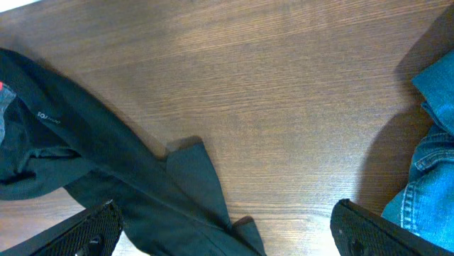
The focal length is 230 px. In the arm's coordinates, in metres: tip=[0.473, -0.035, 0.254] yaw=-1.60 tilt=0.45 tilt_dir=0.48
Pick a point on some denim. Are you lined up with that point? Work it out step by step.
Denim: pixel (420, 209)
Spot straight below the gripper: (265, 143)
Gap right in the picture: about 0.173 m
Gap up in the picture: about -0.061 m
Picture right, in the arm's axes = (cos(yaw), sin(yaw)) = (cos(-1.60), sin(-1.60)) = (-0.029, -1.000)
Picture up, in the arm's axes = (-sin(yaw), cos(yaw)) = (1.000, -0.029)
Move = gap right * picture right + gap up * picture up = 0.173 * (-0.029, -1.000) + (-0.061) * (1.000, -0.029) = (-0.066, -0.171) m
New position = tip + move = (0.473, -0.035) + (-0.066, -0.171) = (0.407, -0.206) m
Length of the move = sqrt((-0.066)^2 + (-0.171)^2) = 0.183 m
Lined up (within 0.02 m)? 0.183 >= 0.02, so no
